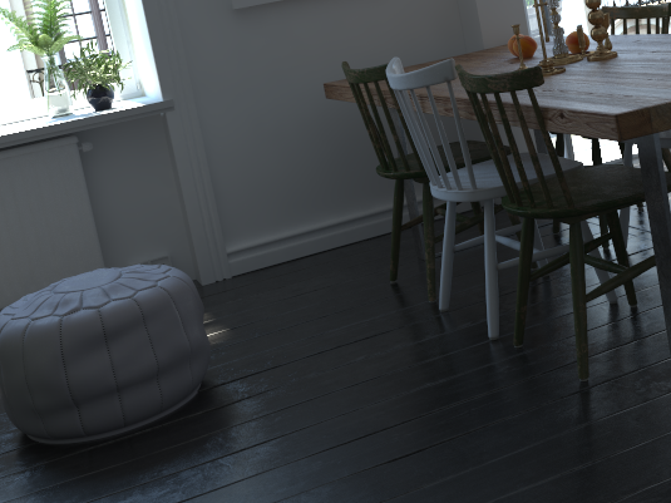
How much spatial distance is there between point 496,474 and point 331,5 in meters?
2.64

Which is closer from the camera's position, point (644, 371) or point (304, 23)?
point (644, 371)

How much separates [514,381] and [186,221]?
2045mm

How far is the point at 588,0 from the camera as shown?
3433mm

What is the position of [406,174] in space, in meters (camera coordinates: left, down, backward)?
(-0.24, -0.26, -3.71)

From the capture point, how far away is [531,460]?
250 cm

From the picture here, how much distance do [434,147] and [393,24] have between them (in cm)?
159

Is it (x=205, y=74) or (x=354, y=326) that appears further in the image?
(x=205, y=74)

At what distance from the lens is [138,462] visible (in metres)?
3.01

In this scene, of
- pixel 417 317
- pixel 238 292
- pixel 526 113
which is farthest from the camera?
pixel 238 292

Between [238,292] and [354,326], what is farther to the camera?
[238,292]

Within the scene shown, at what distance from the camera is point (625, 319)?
3.21 m

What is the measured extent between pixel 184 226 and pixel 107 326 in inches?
62.7

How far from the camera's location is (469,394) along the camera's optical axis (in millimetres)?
2938

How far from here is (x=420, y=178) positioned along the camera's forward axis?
146 inches

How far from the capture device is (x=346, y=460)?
2.72m

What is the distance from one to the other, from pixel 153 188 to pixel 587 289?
1938 mm

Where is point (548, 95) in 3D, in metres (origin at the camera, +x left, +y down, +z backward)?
(-0.56, -0.41, -2.87)

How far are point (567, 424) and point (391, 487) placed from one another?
0.44 metres

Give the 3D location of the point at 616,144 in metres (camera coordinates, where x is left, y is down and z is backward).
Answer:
(-1.45, -0.54, -5.61)

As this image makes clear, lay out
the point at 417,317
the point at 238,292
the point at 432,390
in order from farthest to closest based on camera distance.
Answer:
the point at 238,292 > the point at 417,317 > the point at 432,390

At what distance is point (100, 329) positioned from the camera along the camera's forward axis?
313 centimetres

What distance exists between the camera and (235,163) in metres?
4.61
